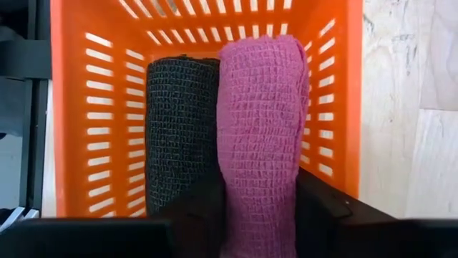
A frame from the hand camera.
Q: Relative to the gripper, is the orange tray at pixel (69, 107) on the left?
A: yes
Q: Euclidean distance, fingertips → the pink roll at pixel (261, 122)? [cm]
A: The fingertips are 3.6 cm from the pink roll at pixel (261, 122).
